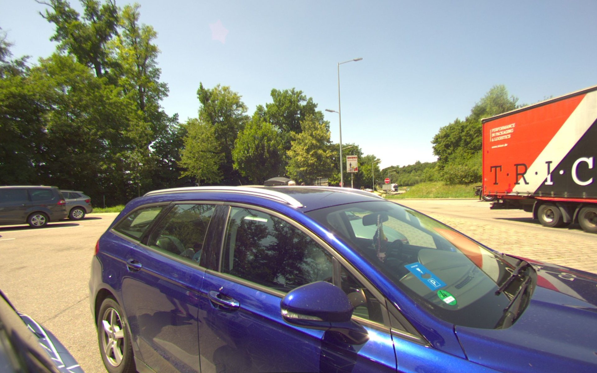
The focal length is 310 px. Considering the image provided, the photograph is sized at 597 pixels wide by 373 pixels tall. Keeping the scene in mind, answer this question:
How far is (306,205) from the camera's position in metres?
2.52

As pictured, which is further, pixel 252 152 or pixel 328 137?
pixel 252 152

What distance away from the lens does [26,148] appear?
2270 centimetres

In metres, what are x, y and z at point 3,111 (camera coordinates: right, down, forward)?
(-19.77, -4.91, 21.15)

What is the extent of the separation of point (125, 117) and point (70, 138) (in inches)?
317

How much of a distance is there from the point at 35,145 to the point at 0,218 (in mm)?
18553

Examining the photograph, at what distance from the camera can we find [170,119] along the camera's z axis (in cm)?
4339

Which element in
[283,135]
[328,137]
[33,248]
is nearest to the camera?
[33,248]

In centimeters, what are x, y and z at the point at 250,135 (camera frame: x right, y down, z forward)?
(-491, -541, 3499)

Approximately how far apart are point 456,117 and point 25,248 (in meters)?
52.6

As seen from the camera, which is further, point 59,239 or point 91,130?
point 91,130

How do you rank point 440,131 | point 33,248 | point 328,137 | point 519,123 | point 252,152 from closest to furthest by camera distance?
point 33,248
point 519,123
point 328,137
point 252,152
point 440,131

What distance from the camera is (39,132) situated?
2282cm

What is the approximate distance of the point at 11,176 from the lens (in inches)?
824

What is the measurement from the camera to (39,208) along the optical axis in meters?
12.6

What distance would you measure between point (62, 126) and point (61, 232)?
15.6 metres

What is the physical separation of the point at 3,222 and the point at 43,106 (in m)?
16.6

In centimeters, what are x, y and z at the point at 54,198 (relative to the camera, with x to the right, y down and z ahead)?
(-1005, 55, 1302)

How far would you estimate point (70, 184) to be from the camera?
26.7m

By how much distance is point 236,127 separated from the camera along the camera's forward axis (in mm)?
51049

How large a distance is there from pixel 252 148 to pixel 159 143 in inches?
483

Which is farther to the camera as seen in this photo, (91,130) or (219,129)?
(219,129)

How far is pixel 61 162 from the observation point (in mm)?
23441
